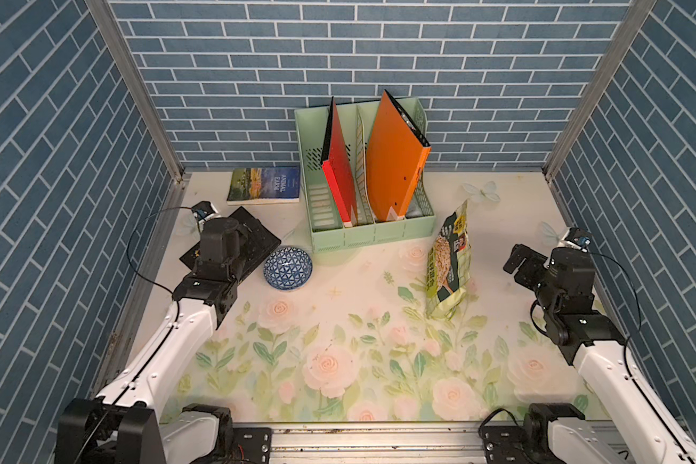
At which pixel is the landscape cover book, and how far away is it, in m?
(248, 185), 1.180 m
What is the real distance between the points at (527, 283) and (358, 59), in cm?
64.4
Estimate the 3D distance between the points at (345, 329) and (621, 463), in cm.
53.8
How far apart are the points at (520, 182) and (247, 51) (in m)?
0.879
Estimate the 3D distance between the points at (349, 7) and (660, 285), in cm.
91.1
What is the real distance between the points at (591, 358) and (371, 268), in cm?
55.0
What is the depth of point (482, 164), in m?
1.264
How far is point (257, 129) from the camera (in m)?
1.142
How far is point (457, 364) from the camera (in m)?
0.861
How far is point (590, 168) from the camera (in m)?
1.081
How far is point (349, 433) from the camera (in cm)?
77.5
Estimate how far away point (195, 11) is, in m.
0.893
